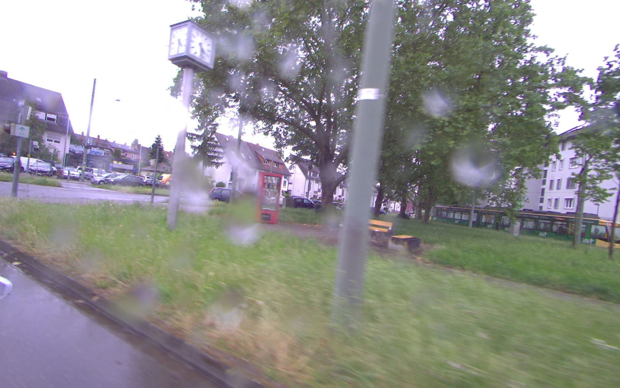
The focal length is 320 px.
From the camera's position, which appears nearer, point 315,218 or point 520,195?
point 315,218

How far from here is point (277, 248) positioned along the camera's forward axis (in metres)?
6.33

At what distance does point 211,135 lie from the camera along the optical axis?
56.6 metres

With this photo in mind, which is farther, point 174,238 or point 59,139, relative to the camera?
point 59,139

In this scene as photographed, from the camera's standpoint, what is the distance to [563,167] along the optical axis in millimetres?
44632

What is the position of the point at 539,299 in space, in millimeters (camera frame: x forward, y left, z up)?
(4628, -3313, -1348)

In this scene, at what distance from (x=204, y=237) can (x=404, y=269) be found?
411 cm

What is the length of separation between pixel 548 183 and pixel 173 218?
55.6 meters

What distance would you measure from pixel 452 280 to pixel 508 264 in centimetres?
577

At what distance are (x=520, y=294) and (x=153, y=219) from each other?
8.26 metres

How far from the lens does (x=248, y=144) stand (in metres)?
71.8

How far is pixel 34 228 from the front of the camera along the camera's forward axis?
5834mm

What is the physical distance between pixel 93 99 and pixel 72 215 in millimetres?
38670

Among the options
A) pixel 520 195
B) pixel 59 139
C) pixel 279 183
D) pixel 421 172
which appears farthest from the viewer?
pixel 59 139

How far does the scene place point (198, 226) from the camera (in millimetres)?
7230

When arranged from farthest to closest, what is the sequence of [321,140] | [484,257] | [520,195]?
[520,195]
[321,140]
[484,257]

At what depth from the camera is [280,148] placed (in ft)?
86.7

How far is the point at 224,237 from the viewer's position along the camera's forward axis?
729 centimetres

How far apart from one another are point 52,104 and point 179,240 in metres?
65.7

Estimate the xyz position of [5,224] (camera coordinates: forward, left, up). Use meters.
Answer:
(6.16, 5.92, -0.41)

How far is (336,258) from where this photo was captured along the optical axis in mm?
6571

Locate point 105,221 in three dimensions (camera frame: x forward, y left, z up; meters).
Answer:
(6.66, 4.31, -0.38)
